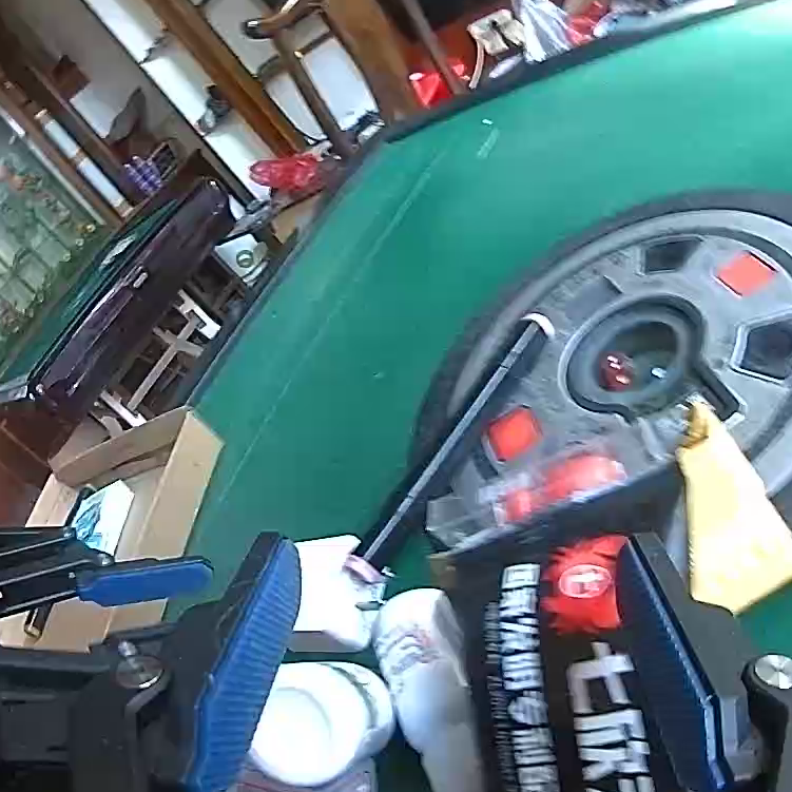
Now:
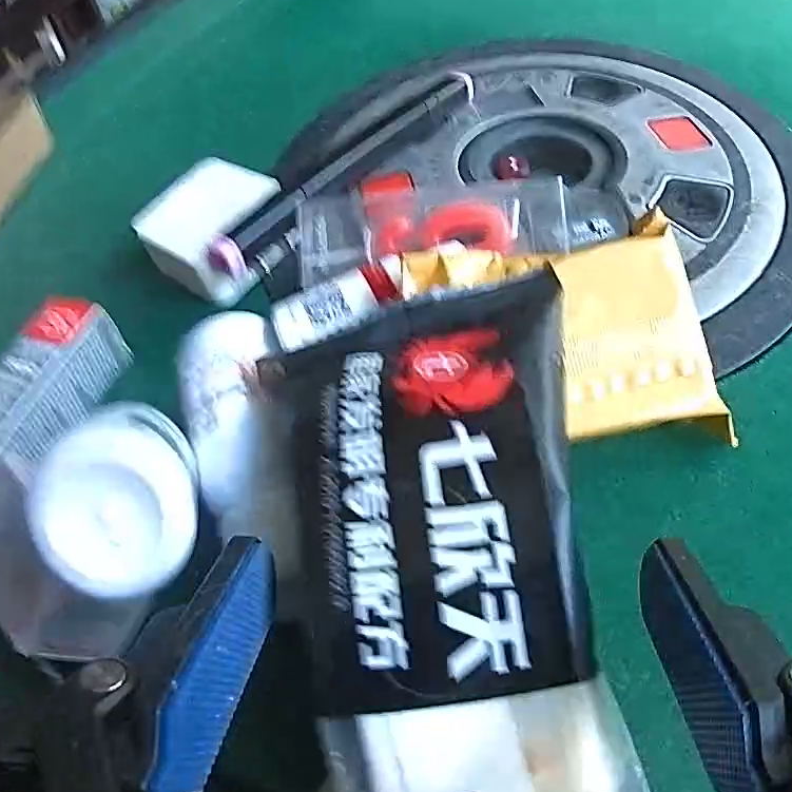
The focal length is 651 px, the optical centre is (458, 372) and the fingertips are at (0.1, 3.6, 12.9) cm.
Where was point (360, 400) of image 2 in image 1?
[518, 622]
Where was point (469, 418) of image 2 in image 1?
[608, 636]
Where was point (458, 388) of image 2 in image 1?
[597, 605]
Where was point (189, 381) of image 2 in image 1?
[382, 656]
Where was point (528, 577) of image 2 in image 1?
[657, 762]
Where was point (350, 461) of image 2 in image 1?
[513, 679]
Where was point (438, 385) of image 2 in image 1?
[582, 602]
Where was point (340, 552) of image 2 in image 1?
[509, 752]
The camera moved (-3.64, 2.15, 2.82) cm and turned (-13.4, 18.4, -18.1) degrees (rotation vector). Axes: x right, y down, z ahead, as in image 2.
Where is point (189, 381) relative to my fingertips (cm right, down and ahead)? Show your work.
In image 1: (382, 656)
Lens distortion: large, but it mostly cancels out here
With the camera's turn undone = (382, 656) rotated by (13.4, -18.4, 18.1) degrees = (102, 439)
Shift in x = 102 - 189 = -87 px
Pixels from centre = 102 - 458 = -356 px
Depth = (focal length · move right - pixels from centre · move ahead) / shift = (651 · (-3.64) - (-356) · 2.82) / (-87) = (-2369.64 - (-1003.92)) / (-87) = -1365.72 / (-87) = 15.7 cm
Right of the camera ≈ -6.9 cm
Down from the camera ≈ 0.2 cm
Offset = (right, down, depth) - fingertips = (-6.9, 0.2, 15.7) - (0.1, 3.6, 12.9) = (-7.0, -3.4, 2.8) cm
If I closed now, would that point be between the fingertips? no
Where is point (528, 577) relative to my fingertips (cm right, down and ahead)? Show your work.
In image 1: (657, 762)
Lens distortion: large, but it mostly cancels out here
With the camera's turn undone = (657, 762) rotated by (13.4, -18.4, 18.1) degrees = (343, 580)
Shift in x = 343 - 528 = -185 px
Pixels from centre = 343 - 458 = -115 px
Depth = (focal length · move right - pixels from centre · move ahead) / shift = (651 · (-3.64) - (-115) · 2.82) / (-185) = (-2369.64 - (-324.3)) / (-185) = -2045.34 / (-185) = 11.1 cm
Right of the camera = (x - centre x) · depth / focal length = (528 - 458) · 11.1 / 651 = 1.2 cm
Down from the camera = (y - centre y) · depth / focal length = (577 - 372) · 11.1 / 651 = 3.5 cm
Offset = (right, down, depth) - fingertips = (1.2, 3.5, 11.1) - (0.1, 3.6, 12.9) = (1.1, -0.1, -1.8) cm
If I closed now, would that point be between the fingertips? yes
